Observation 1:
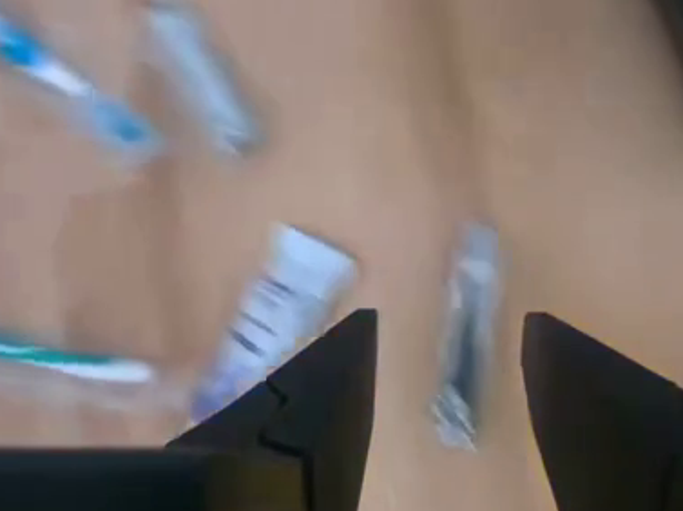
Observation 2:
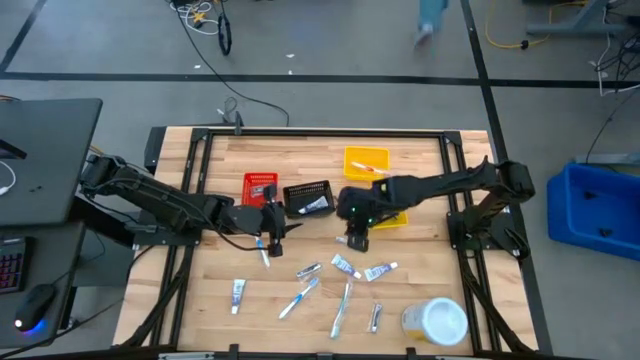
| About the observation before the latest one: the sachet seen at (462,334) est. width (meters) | 0.02 |
